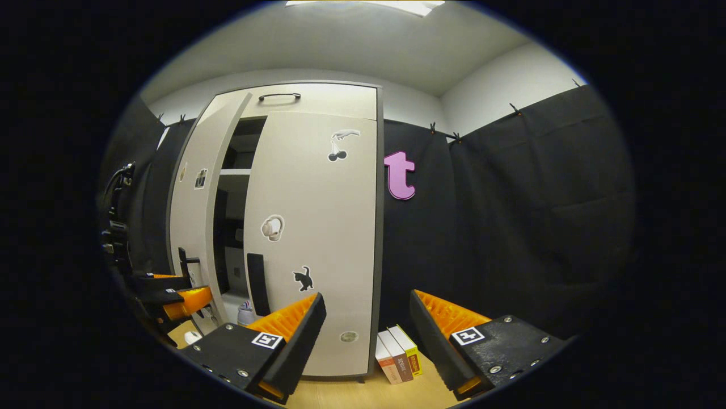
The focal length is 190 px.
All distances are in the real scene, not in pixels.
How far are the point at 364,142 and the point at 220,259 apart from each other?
669 mm

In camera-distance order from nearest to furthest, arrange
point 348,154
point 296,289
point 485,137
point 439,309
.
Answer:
point 439,309, point 296,289, point 348,154, point 485,137

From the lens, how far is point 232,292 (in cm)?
48.3

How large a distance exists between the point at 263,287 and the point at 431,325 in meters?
0.29

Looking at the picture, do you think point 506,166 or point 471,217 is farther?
point 471,217

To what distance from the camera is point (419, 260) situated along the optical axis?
831 mm

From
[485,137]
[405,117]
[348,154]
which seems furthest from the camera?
[405,117]

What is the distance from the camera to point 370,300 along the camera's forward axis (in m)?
0.33

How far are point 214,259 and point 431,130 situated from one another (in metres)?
1.36

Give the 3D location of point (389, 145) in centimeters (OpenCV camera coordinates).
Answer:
(13.8, -39.0, 90.9)

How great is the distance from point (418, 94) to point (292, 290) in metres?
2.21

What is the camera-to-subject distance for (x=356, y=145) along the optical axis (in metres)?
0.36

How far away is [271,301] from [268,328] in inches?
10.46

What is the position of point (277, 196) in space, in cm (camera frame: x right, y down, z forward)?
(-16.2, -2.8, 30.7)

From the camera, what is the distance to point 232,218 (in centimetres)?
55.8

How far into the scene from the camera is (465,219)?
89.0cm

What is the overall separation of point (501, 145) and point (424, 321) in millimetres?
1036

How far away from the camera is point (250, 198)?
0.29m

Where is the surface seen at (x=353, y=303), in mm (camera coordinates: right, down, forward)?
(-22, 218, 321)

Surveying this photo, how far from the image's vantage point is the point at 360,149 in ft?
1.19

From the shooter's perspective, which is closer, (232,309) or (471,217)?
(232,309)

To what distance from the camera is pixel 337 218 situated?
1.091 ft

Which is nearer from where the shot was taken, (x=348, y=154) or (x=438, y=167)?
(x=348, y=154)
